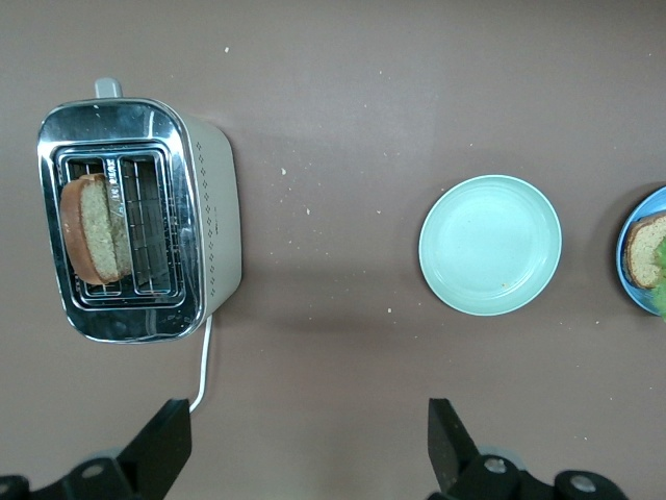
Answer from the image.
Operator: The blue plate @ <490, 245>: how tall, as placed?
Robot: 1.6 cm
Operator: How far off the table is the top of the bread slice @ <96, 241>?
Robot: 23.2 cm
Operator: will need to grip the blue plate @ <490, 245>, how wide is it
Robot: 19.9 cm
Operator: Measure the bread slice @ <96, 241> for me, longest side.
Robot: 10.1 cm
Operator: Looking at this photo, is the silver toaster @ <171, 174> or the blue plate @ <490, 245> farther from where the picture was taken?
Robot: the blue plate
